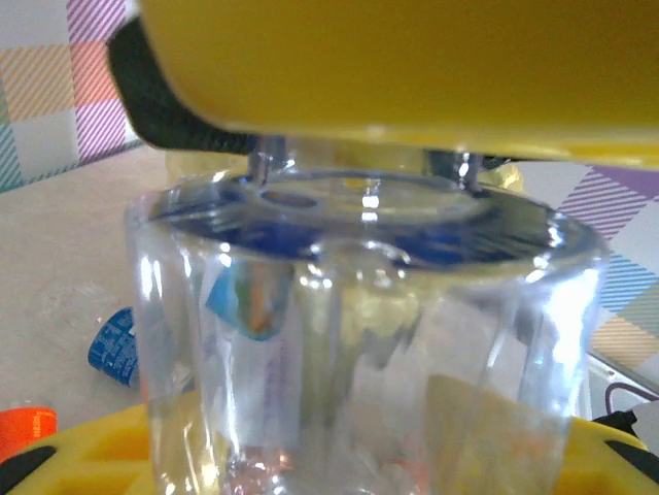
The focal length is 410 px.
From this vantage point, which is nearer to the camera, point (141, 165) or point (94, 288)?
point (94, 288)

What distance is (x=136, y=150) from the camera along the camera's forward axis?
0.674 meters

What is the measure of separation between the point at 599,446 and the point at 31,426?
35.4 centimetres

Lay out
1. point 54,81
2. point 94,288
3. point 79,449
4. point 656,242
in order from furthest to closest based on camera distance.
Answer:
1. point 656,242
2. point 54,81
3. point 94,288
4. point 79,449

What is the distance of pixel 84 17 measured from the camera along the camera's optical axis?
0.509m

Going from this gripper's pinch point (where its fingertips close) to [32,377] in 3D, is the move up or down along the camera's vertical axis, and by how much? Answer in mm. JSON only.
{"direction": "down", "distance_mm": 83}

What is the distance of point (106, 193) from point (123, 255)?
12.8 centimetres

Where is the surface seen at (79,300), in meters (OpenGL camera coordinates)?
(-0.266, -0.056, -0.438)

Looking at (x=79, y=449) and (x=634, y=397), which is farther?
(x=634, y=397)

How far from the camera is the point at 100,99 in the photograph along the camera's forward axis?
0.593 metres

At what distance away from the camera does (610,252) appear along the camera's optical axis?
599 millimetres

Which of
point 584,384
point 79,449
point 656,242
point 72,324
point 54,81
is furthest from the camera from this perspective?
point 584,384

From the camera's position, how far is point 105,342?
13.96 inches

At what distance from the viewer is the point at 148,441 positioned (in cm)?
7.0

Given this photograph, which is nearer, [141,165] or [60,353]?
[60,353]

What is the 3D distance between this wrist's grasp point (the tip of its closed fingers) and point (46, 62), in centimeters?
59.3

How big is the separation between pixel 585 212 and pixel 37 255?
2.391 feet

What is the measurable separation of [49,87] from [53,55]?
0.041 m

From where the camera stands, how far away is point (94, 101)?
58.6 cm

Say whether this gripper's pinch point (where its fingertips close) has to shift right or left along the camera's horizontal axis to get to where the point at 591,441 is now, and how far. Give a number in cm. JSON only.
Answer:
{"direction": "right", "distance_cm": 4.1}

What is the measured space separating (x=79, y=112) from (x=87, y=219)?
16.8 centimetres

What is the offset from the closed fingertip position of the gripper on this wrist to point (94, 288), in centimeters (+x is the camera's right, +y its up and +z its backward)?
(-26.1, -0.9, -36.3)

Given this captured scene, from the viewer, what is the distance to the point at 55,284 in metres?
0.443

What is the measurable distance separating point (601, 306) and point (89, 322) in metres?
0.729

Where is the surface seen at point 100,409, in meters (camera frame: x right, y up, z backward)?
(-0.204, -0.147, -0.365)

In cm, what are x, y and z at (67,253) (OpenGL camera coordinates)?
(-30.6, -0.5, -47.8)

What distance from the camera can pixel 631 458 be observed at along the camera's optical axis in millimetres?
59
